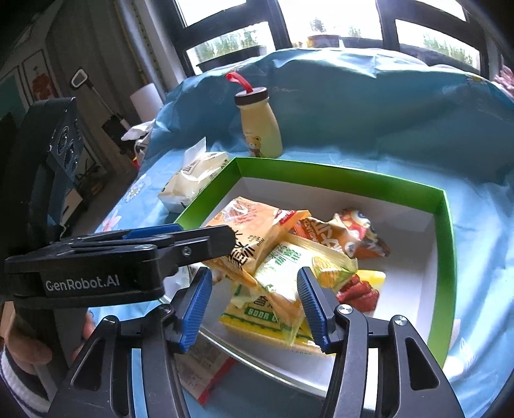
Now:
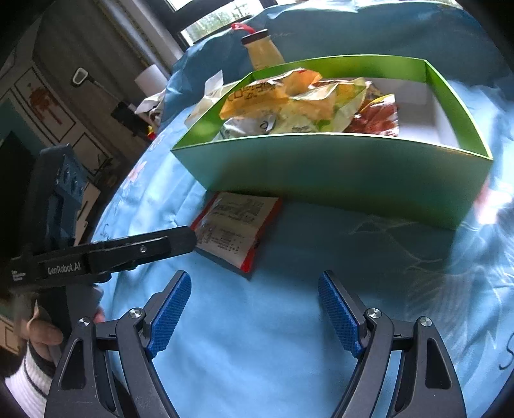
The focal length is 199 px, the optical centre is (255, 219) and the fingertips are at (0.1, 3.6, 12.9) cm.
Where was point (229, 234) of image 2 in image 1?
[190, 371]
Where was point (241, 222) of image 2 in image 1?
[199, 365]
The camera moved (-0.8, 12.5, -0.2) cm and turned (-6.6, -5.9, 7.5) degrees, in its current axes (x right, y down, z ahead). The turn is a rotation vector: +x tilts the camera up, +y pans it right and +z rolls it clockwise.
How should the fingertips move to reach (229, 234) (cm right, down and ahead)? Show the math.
In image 1: (190, 371)
Lens distortion: too large to triangulate
Estimated depth ≈ 17.1 cm
Right of the camera = (x - centre x) · depth / focal length = (229 - 255) · 17.1 / 199 = -2.2 cm
Down from the camera = (y - centre y) · depth / focal length = (234 - 219) · 17.1 / 199 = 1.3 cm
Offset = (right, down, depth) - fingertips = (-2.2, 1.3, 17.1) - (0.1, 3.6, 12.9) = (-2.3, -2.3, 4.2) cm
Would closing now pinch that exact spot? no
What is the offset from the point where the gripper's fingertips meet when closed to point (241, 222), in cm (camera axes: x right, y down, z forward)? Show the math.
In image 1: (199, 365)
Lens distortion: too large to triangulate
Estimated depth ≈ 17.3 cm
Right of the camera = (x - centre x) · depth / focal length = (241 - 255) · 17.3 / 199 = -1.2 cm
Down from the camera = (y - centre y) · depth / focal length = (222 - 219) · 17.3 / 199 = 0.3 cm
Offset = (right, down, depth) - fingertips = (-1.2, 0.3, 17.3) - (0.1, 3.6, 12.9) = (-1.3, -3.3, 4.4) cm
Would closing now pinch that exact spot? no
